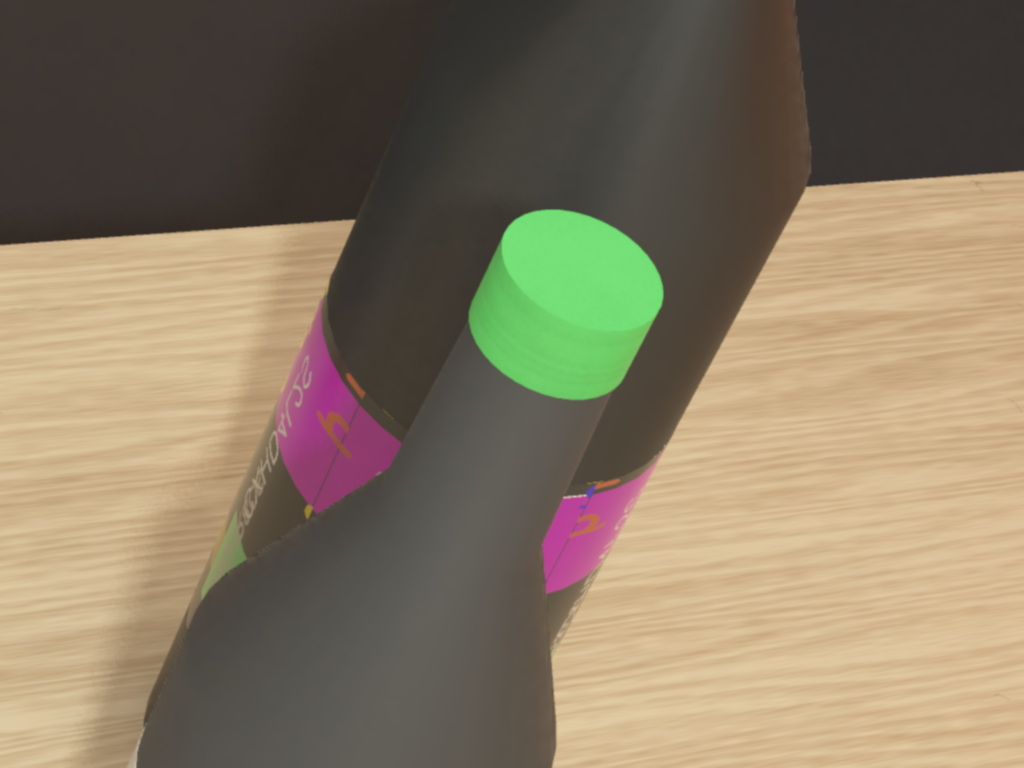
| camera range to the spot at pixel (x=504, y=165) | 73.9 cm |
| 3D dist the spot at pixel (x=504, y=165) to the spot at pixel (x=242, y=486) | 15.0 cm |
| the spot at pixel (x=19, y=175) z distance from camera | 149.0 cm |
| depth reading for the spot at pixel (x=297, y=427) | 81.7 cm |
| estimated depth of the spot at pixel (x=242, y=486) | 85.5 cm |
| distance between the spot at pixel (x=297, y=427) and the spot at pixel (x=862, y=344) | 35.1 cm |
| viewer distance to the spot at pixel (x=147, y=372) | 100.1 cm |
